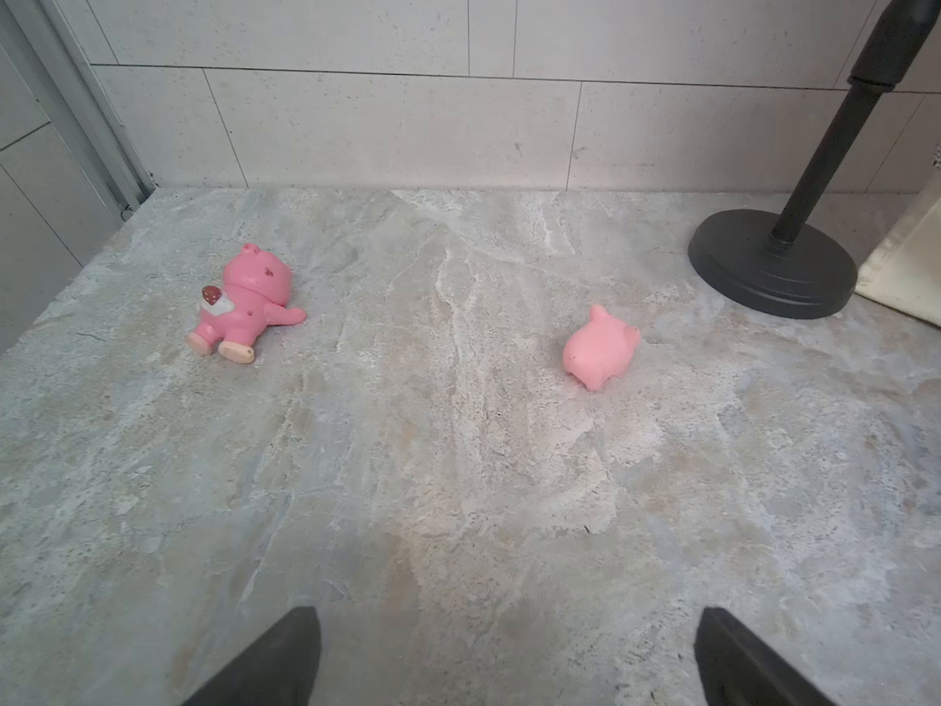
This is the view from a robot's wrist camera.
Prompt: Tell me how much farther the gripper must advance to line up with the black round stand located at (x=771, y=262).
Response: 23.3 centimetres

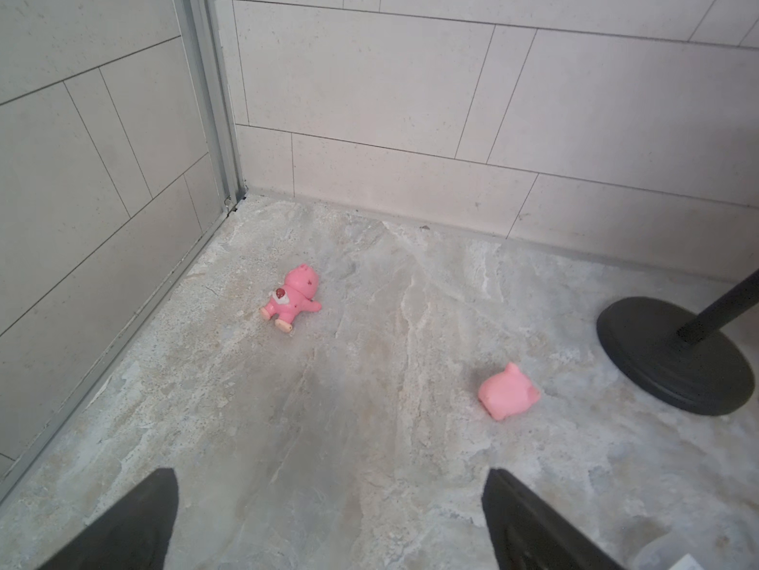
Prompt: Tell me how much farther the gripper must advance to line up with the pink pig toy located at (x=292, y=299).
Response: 20.8 centimetres

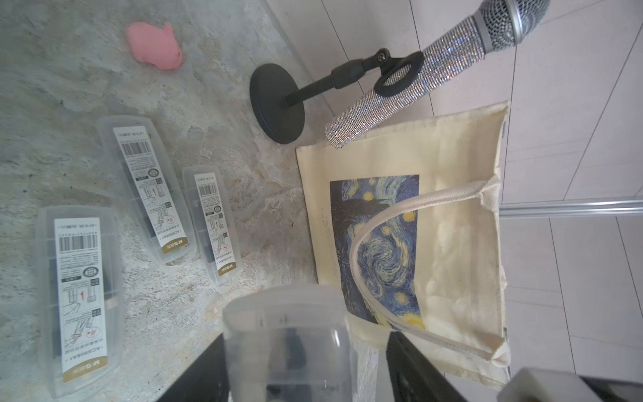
Prompt: Tell me how much farther the gripper must advance to line up with the pink toy.
Response: 19.1 centimetres

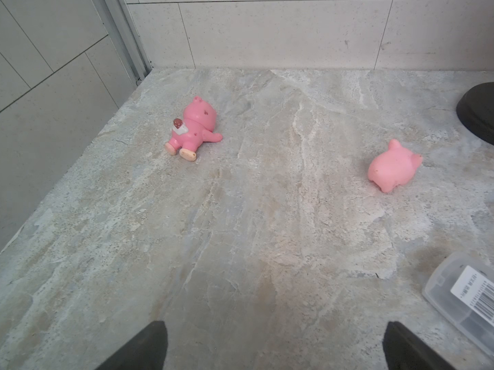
Prompt: Tell me how much farther the gripper must advance to line up with the pink pig toy located at (x=193, y=129).
Response: 17.6 centimetres

